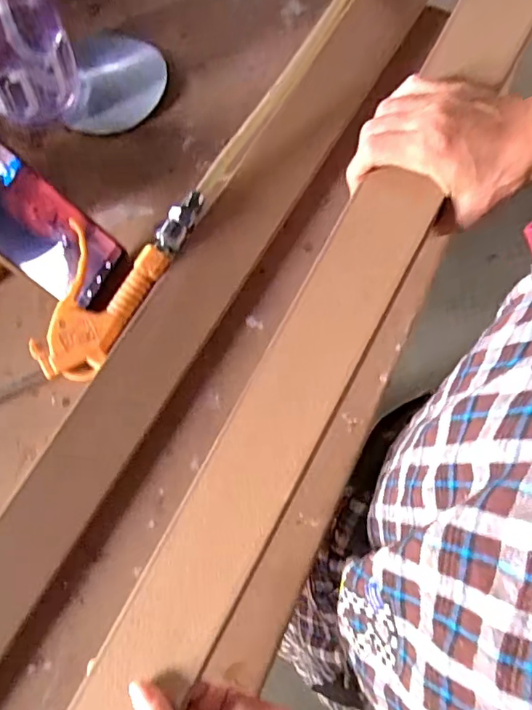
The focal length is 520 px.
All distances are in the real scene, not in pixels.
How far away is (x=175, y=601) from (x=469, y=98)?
377mm

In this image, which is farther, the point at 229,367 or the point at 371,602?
the point at 229,367

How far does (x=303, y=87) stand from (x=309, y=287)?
238mm

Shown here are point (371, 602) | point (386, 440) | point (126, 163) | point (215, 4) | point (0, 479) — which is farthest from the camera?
point (215, 4)

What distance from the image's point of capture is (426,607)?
21.6 cm

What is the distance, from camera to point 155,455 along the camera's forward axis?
0.402 m

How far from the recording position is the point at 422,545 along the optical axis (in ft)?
0.717

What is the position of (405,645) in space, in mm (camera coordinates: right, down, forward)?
(66, 137, 227)

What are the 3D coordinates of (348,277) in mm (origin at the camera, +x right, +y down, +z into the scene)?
(53, -46, 383)

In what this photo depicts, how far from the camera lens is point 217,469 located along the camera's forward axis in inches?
12.56

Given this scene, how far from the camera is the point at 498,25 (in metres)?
0.485

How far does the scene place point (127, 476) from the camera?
389 millimetres

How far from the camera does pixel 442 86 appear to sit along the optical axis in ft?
1.401

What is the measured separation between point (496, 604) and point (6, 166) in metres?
0.446

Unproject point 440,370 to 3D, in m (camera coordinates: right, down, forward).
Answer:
(0.360, 0.051, 1.157)

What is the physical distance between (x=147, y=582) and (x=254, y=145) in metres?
0.370

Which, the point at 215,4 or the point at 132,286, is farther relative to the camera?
the point at 215,4

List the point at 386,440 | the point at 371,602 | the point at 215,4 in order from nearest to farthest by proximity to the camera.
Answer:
the point at 371,602 → the point at 386,440 → the point at 215,4

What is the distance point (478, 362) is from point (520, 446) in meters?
0.069

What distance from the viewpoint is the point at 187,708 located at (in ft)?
0.911

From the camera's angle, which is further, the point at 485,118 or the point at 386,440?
the point at 386,440

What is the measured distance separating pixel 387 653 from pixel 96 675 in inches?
6.63

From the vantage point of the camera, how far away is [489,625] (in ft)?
0.621
